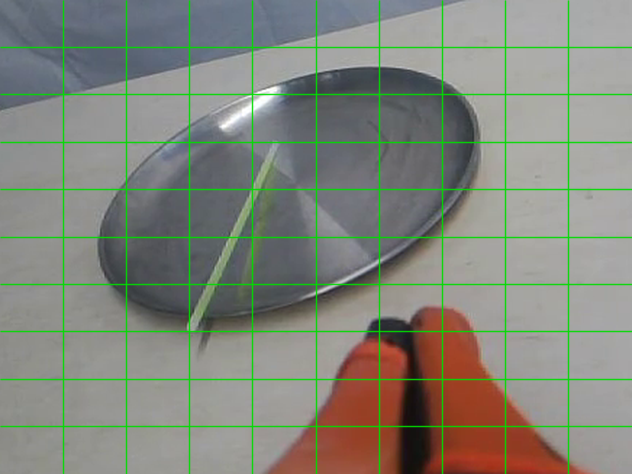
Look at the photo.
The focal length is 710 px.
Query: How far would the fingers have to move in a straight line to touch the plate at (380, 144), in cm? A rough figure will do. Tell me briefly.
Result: It's 38 cm.
